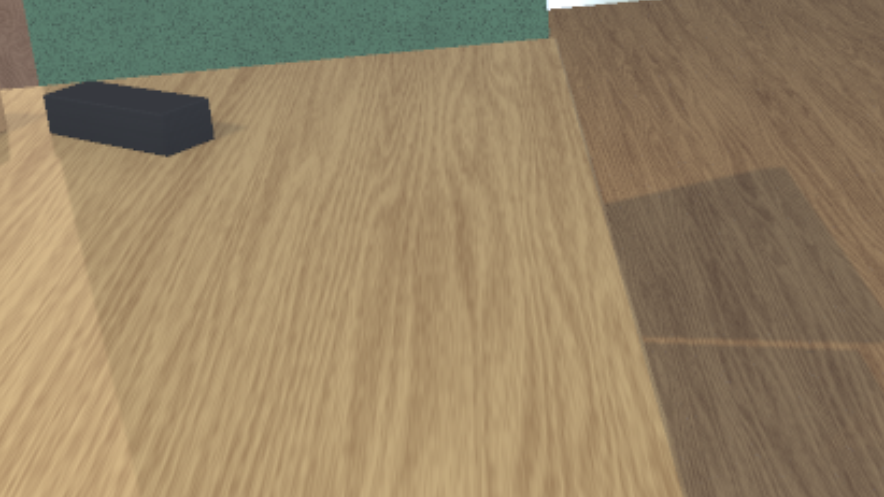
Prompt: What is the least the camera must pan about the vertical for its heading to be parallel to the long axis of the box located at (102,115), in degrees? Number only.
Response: 48

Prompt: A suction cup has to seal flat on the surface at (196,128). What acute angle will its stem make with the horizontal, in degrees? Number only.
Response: 0

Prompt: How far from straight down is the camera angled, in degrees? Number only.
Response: 69

